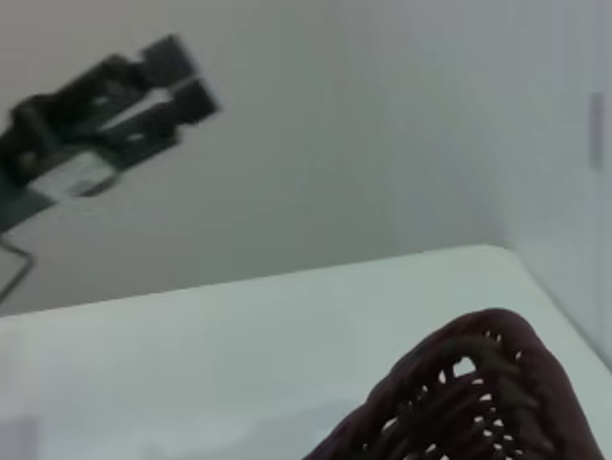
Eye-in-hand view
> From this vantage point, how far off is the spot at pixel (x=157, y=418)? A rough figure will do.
~79 cm
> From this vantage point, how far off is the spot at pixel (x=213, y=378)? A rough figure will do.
~83 cm
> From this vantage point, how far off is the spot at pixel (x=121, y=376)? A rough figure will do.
~85 cm
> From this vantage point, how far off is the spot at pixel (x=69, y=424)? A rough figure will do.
~80 cm
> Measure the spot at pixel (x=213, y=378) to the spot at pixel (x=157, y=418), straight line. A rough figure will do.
~6 cm
